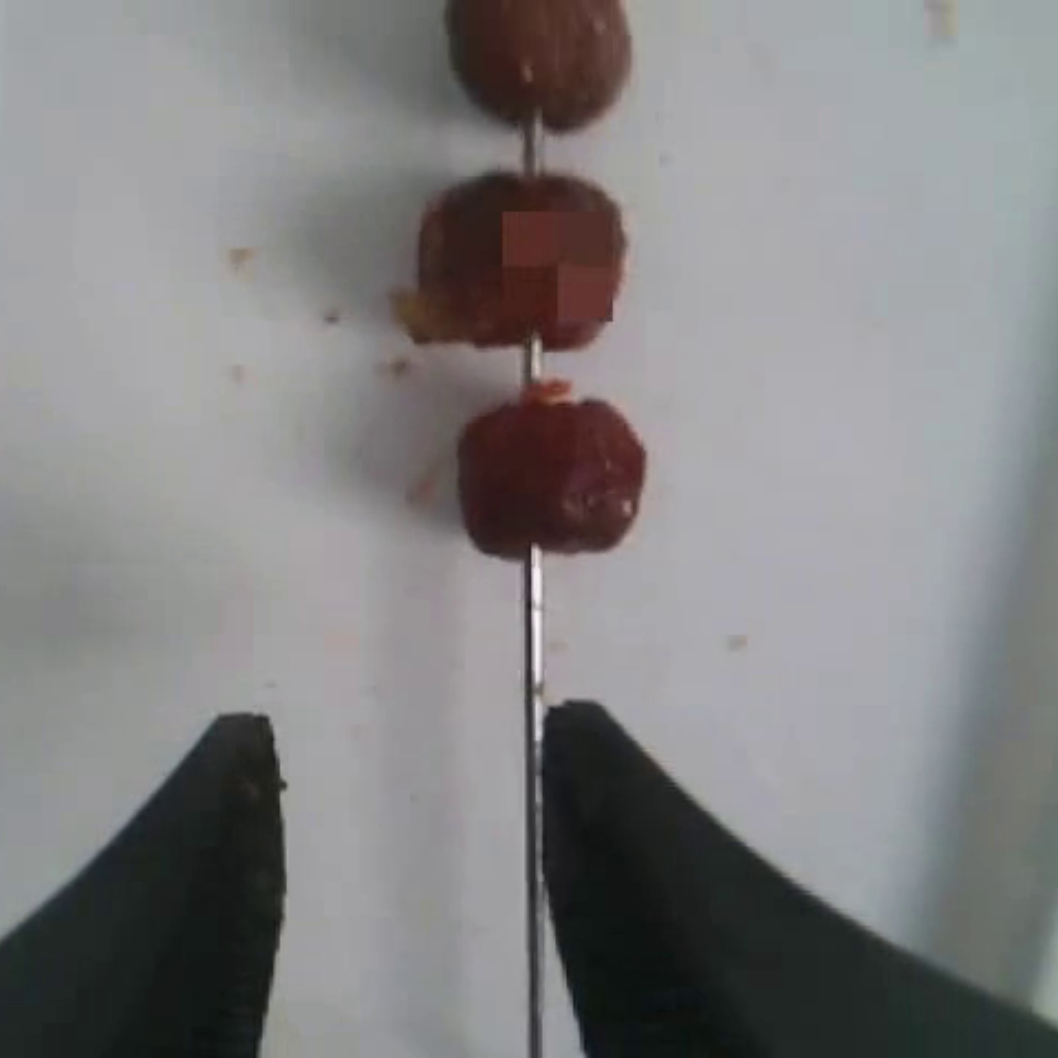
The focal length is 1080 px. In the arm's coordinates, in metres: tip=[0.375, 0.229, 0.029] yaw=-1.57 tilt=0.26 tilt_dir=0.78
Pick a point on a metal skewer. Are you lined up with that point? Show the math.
Metal skewer: at (534, 585)
Spot straight below the gripper: (450, 661)
Gap right in the image ~ 0.012 m
Gap up in the image ~ 0.014 m
Image right, in the arm's axes = (cos(yaw), sin(yaw)) = (cos(-1.57), sin(-1.57)) = (0.001, -1.000)
Image up, in the arm's axes = (-sin(yaw), cos(yaw)) = (1.000, 0.001)
Move = gap right * image right + gap up * image up = 0.012 * (0.001, -1.000) + 0.014 * (1.000, 0.001) = (0.014, -0.012) m
Goal = tip + move = (0.375, 0.229) + (0.014, -0.012) = (0.389, 0.217) m
Length of the move = sqrt(0.014**2 + (-0.012)**2) = 0.018 m
Lined up (within 0.02 m)? 0.018 < 0.02, so yes
